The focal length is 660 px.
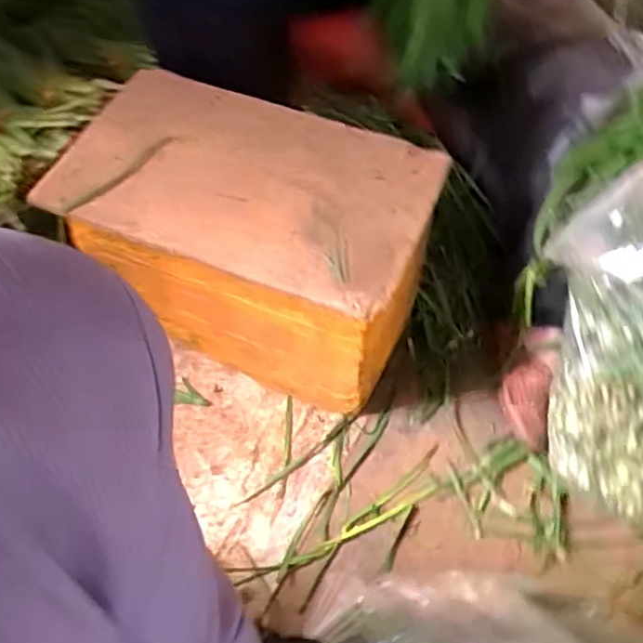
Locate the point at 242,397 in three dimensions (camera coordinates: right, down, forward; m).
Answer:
(-0.122, 0.117, 1.012)

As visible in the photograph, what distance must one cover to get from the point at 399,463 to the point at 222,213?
44.0 cm

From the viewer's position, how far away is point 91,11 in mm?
1104

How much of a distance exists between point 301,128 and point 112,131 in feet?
0.80

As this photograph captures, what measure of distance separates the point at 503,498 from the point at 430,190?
0.45m

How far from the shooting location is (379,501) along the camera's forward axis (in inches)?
36.69

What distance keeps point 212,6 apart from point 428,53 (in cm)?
48.1

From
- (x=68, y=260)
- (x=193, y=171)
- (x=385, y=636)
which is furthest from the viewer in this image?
(x=193, y=171)

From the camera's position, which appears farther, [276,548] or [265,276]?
[276,548]

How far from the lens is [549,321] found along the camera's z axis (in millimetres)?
1001

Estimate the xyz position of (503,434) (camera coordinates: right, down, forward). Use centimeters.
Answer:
(27.4, 17.0, 98.7)

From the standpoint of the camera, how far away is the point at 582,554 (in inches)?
36.51

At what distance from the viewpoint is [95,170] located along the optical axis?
83.0 centimetres

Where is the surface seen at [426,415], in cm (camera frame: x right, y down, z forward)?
(16.2, 14.6, 101.5)

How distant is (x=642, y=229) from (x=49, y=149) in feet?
2.59

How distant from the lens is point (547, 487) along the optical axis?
37.26 inches

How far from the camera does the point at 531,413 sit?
0.97 meters

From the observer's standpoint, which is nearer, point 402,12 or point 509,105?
point 402,12

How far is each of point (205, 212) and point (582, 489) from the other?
24.60 inches

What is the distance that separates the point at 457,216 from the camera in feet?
3.41

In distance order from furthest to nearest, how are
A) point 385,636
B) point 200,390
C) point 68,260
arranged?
point 200,390 → point 385,636 → point 68,260

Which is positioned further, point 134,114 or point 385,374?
point 385,374

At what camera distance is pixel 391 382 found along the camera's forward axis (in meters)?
1.05
